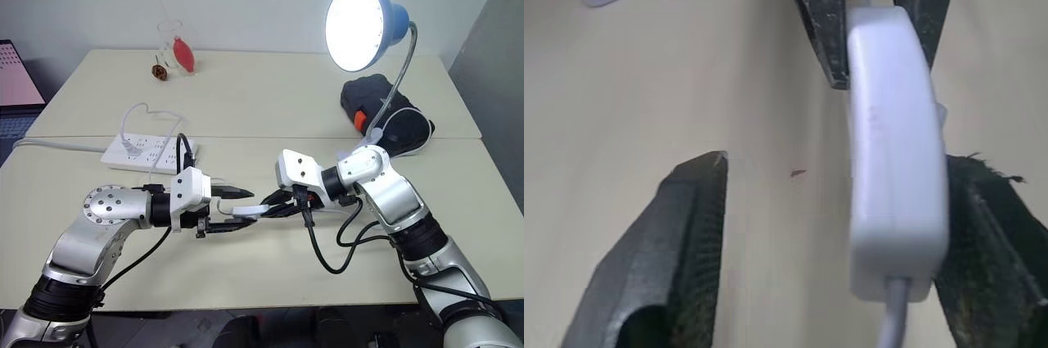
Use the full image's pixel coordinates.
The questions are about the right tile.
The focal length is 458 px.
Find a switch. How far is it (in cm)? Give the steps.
Position in the image: (896, 145)
Edge pixels: (851, 154), (944, 153)
Size in pixels = √((944 − 851)² + (154 − 153)²) = 93 px
Actual size ≈ 1.4 cm
Distance from the camera = focal length × actual size / size in pixels = 458 × 1.4 / 93 = 6.9 cm
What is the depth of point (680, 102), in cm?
23.4
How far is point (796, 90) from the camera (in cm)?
22.4
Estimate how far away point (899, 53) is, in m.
0.081
